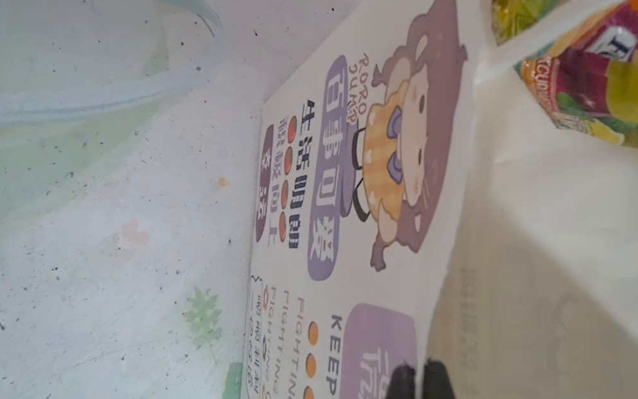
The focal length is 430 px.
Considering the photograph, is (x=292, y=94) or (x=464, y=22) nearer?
(x=464, y=22)

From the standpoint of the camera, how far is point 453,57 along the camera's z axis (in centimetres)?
10.2

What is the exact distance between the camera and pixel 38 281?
0.968 ft

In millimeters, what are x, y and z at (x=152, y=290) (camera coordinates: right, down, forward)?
(-98, 51, 311)

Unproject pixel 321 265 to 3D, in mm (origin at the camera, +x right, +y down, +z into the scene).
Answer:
(3, 23, 179)

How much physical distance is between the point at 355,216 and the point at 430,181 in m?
0.047

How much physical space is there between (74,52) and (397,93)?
0.842ft

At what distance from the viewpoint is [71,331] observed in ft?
0.977

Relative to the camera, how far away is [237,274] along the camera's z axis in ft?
1.071

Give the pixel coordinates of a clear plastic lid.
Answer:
[22,62]

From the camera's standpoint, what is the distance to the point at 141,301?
1.014 ft

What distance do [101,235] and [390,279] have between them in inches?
9.28

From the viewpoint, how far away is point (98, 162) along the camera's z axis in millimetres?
308

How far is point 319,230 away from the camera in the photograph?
18.2cm

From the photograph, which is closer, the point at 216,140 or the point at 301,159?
the point at 301,159

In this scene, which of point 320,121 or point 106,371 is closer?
point 320,121

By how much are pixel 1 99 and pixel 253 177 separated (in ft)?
0.478

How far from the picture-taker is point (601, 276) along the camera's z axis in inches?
8.21
